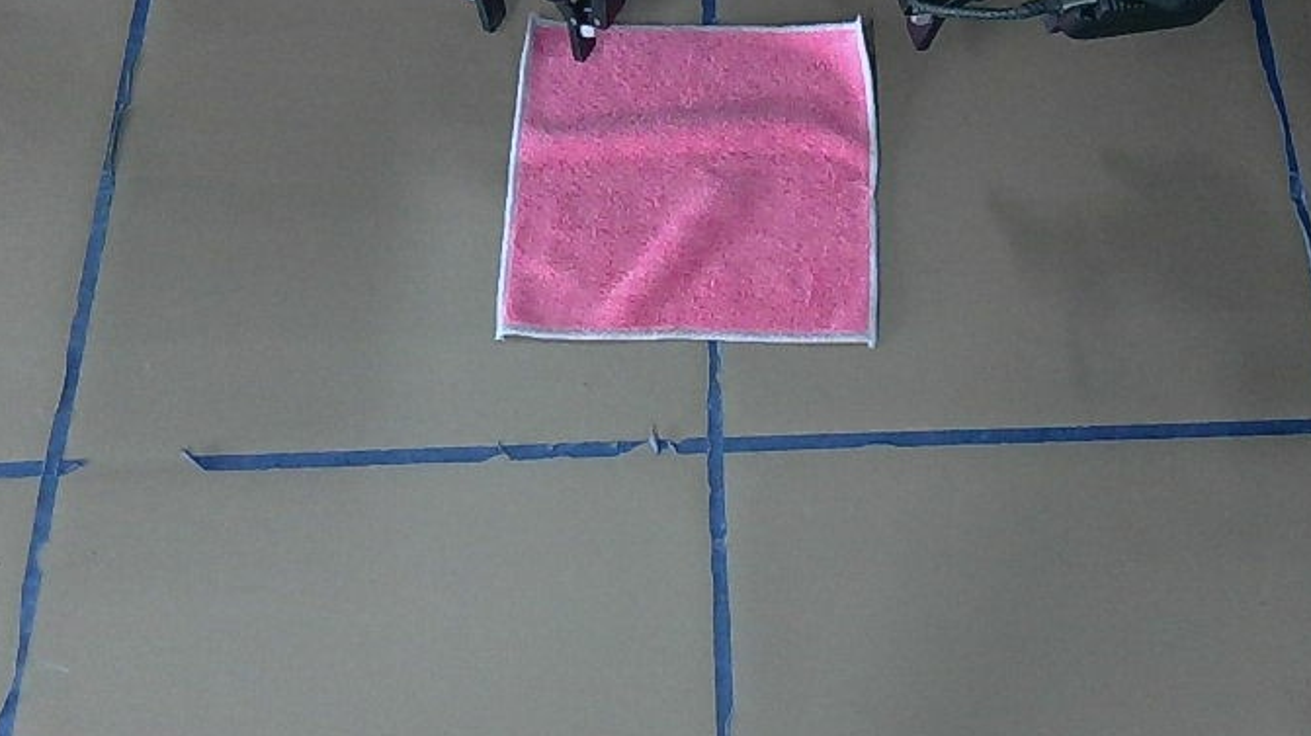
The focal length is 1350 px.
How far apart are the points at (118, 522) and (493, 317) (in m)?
0.25
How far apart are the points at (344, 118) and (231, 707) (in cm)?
38.7
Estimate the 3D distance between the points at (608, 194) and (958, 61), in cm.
26.6
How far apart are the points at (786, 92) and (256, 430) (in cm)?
40.7
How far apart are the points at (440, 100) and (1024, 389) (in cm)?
44.1
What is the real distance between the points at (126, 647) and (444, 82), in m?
0.41
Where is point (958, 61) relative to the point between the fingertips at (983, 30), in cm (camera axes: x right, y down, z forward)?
-0.1, -0.3, 13.5
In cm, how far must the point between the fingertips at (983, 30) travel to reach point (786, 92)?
16.8
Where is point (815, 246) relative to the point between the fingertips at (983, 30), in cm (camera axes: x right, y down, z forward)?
-10.2, 13.1, 6.4
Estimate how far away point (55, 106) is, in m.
0.92
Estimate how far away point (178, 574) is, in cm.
78.8
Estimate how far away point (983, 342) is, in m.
0.88
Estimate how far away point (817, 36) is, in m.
0.96
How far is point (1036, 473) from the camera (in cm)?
83.9
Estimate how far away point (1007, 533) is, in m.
0.82
